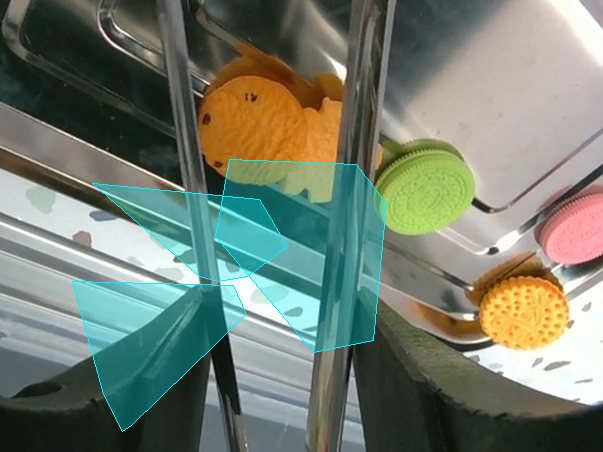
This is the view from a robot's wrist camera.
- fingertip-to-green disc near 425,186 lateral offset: Right by 6 cm
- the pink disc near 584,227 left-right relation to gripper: Right
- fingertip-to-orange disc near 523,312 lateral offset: Right by 14 cm
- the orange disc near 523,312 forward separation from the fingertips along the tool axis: 7 cm
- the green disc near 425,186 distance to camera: 22 cm
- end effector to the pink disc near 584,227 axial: 8 cm
